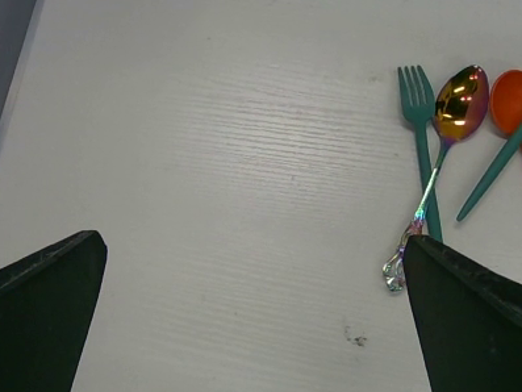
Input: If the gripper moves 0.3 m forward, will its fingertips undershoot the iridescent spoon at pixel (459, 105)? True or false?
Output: false
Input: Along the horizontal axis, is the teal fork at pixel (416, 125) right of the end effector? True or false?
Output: true
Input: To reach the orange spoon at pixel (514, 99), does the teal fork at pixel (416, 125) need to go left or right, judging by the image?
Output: right
